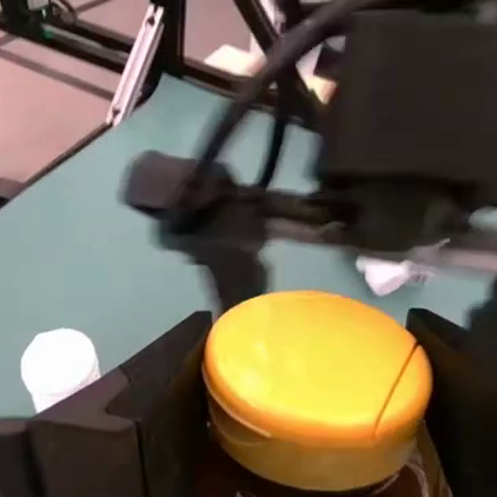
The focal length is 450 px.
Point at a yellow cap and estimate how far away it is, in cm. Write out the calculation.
Location: (319, 367)
Edges: (204, 368), (423, 412)
Size in pixels = √((423 − 204)² + (412 − 368)²) = 223 px
True size ≈ 4.3 cm
Distance = focal length × true size / size in pixels = 450 × 4.3 / 223 = 8.7 cm
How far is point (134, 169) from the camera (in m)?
0.16
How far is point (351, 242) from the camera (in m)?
0.16
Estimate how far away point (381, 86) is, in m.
0.10
